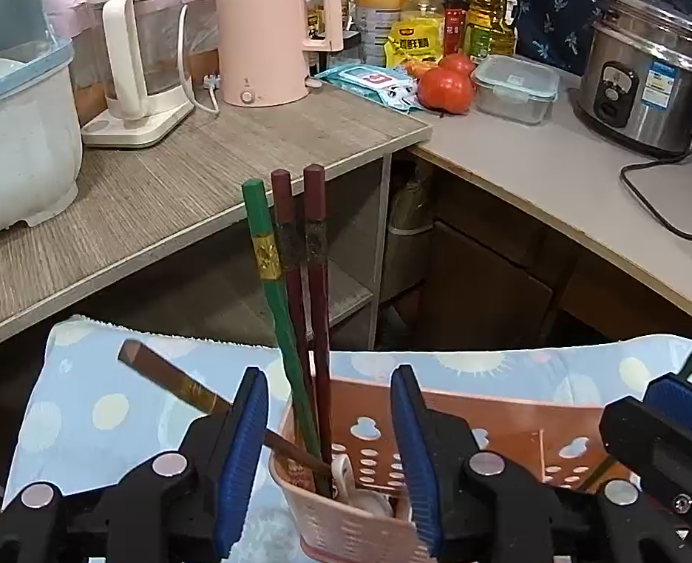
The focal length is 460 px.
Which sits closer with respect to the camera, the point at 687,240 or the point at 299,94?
the point at 687,240

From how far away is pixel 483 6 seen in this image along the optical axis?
2.515 ft

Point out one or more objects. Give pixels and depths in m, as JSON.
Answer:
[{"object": "pink kettle", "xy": [265, 30], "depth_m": 0.577}, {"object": "brown chopstick", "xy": [165, 371], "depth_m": 0.117}, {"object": "pink perforated utensil basket", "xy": [357, 534], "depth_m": 0.196}, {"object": "green chopstick", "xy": [265, 252], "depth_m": 0.172}, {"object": "rice cooker", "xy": [645, 75], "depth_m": 0.553}, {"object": "white kettle", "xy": [139, 67], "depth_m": 0.501}]

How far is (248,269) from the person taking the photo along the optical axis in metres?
0.889

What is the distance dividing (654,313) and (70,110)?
759 millimetres

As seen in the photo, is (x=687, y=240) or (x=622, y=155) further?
(x=622, y=155)

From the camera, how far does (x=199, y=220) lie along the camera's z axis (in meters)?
0.440

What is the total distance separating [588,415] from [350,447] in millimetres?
132

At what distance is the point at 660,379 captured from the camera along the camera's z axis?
11.9 centimetres

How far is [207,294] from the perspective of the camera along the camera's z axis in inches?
32.92

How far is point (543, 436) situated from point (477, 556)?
0.169m

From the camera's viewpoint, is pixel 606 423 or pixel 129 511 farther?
pixel 606 423

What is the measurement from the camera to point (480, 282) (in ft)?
2.719

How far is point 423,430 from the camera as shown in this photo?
9.4 cm

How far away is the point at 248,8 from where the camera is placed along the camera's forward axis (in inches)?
21.69

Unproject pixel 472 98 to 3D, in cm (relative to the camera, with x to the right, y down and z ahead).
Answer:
(21.2, -30.1, 69.4)

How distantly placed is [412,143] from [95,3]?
1.617 feet

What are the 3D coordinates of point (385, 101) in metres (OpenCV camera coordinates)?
(0.064, -0.280, 0.671)
